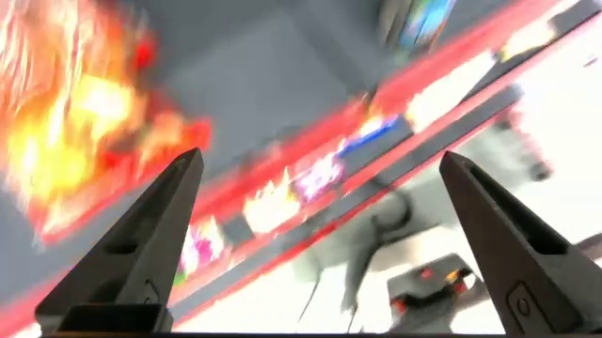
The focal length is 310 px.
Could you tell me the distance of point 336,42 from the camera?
33.9 centimetres

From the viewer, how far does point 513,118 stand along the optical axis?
1.24 metres

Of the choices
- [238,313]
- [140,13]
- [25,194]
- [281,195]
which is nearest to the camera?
[25,194]

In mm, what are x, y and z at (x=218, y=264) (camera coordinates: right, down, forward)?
(-187, 199, 696)

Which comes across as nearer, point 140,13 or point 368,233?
point 140,13

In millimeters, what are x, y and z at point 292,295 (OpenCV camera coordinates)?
(-37, 447, 1159)

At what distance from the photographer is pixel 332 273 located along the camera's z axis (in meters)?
1.18

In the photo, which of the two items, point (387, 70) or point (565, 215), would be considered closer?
point (387, 70)

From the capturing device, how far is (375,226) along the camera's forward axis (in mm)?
1197

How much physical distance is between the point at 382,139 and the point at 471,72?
0.907 ft

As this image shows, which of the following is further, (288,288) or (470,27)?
(288,288)

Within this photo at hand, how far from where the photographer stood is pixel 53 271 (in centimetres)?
29.3

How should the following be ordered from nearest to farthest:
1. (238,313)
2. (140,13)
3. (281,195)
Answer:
(140,13) < (281,195) < (238,313)

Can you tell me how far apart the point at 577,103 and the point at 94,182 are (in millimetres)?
1624

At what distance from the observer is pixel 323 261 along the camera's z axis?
117.0 cm

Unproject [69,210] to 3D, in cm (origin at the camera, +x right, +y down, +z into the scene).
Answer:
(-22.7, 3.4, 29.9)

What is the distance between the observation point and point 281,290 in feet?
3.81

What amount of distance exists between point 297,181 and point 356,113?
411mm

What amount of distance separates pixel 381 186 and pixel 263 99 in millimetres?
881

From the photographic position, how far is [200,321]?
113.9 cm

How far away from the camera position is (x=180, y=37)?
0.35 metres

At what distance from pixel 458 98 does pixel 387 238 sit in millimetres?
616

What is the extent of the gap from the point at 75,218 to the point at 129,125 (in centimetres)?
11.8
